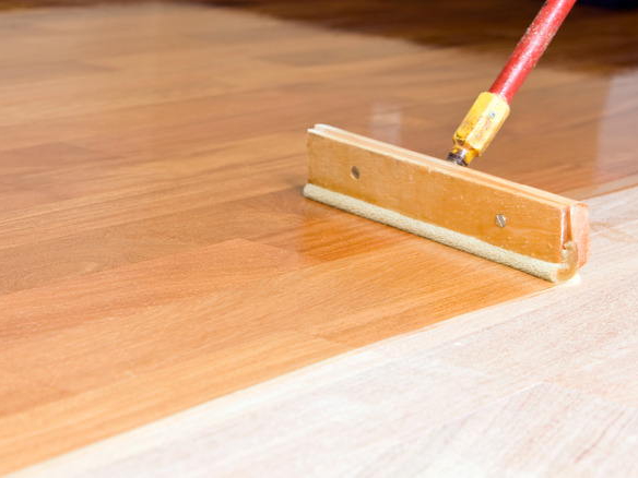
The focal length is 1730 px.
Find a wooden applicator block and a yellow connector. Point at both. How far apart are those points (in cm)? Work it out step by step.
Wooden applicator block: at (449, 203), depth ~ 161.6 cm
Yellow connector: at (479, 128), depth ~ 168.3 cm
Difference in the image plane ~ 8.2 cm
Depth difference = 168.3 - 161.6 = 6.7 cm
Total distance = sqrt(difference in the image plane**2 + depth difference**2) = sqrt(8.2**2 + 6.7**2) = 10.6 cm
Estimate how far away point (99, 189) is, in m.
1.771
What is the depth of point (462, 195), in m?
1.600
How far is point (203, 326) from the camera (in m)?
1.419
